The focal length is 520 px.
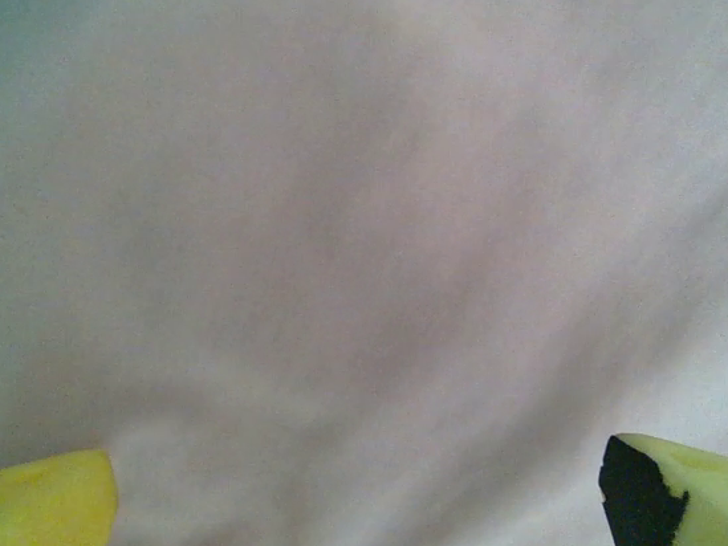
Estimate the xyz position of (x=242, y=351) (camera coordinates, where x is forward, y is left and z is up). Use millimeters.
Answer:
(107, 25, -16)

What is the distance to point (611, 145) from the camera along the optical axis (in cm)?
10.9

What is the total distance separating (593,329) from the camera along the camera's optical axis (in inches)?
4.64

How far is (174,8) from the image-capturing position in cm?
9.2

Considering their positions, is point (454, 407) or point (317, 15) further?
point (454, 407)

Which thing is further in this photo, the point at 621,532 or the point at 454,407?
the point at 454,407

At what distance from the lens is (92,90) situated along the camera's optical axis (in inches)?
3.64

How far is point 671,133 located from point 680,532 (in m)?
0.078

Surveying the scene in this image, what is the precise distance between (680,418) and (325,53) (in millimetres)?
117

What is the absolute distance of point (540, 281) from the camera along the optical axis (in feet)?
0.372

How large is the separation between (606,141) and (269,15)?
72mm

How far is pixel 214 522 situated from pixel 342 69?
100 mm

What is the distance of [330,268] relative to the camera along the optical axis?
0.348ft

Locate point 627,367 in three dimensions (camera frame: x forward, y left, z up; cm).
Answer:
(12.1, -6.1, -2.2)

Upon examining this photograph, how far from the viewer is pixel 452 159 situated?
4.13 inches

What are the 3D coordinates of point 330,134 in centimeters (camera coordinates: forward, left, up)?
(10.0, 0.6, 2.7)

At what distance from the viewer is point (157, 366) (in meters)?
0.105

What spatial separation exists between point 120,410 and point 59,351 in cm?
1.7

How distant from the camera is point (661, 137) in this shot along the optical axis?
0.111 meters

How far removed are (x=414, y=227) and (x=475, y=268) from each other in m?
0.016

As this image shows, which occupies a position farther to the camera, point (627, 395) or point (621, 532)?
point (627, 395)
